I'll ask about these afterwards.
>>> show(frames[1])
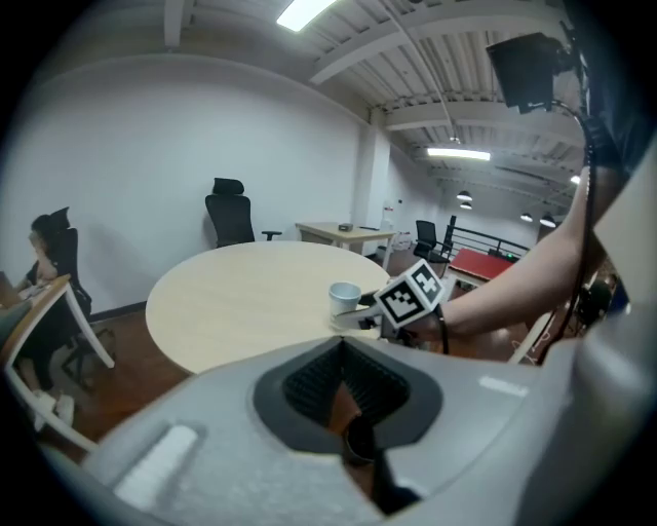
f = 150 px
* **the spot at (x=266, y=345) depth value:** 266 mm.
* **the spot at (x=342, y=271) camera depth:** 632 mm.
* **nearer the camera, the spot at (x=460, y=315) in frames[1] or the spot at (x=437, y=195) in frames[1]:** The spot at (x=460, y=315) in frames[1].
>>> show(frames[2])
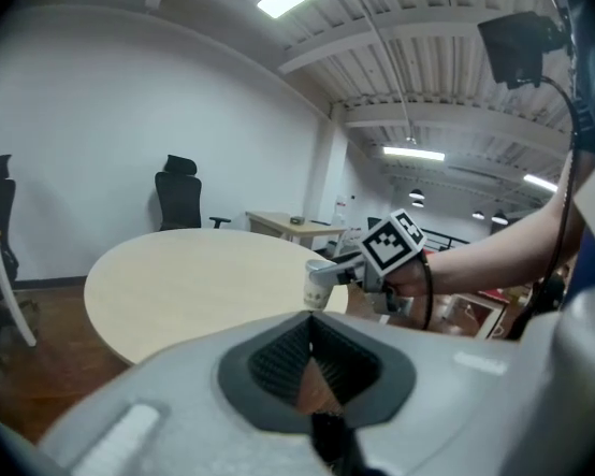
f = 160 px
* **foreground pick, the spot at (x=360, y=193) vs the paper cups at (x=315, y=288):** The paper cups at (x=315, y=288).
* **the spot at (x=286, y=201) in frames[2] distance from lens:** 2171 mm.
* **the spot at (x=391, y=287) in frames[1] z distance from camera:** 198 mm.
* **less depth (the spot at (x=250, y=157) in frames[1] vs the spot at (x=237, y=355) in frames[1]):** The spot at (x=237, y=355) in frames[1].
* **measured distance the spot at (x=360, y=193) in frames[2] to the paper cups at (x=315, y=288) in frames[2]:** 3921 mm.
